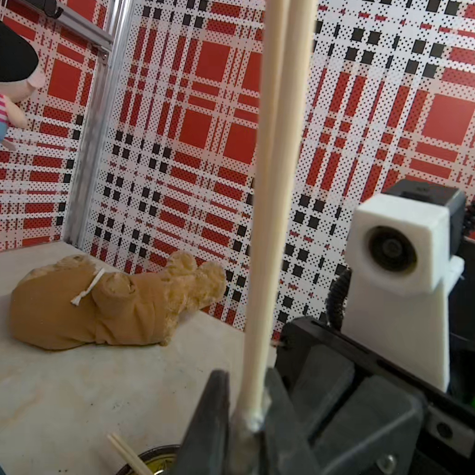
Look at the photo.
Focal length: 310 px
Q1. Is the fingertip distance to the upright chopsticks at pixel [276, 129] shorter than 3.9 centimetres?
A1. No

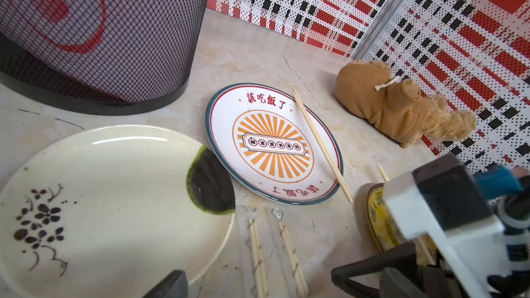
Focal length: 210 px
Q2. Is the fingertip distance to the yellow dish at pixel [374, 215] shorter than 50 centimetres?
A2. Yes

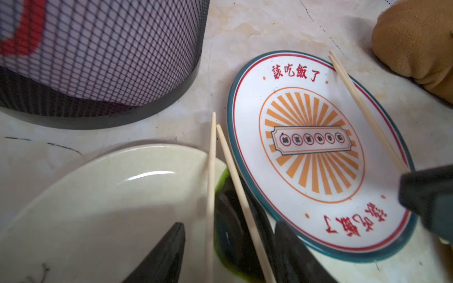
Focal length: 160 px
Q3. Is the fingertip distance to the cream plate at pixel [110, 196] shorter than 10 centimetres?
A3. Yes

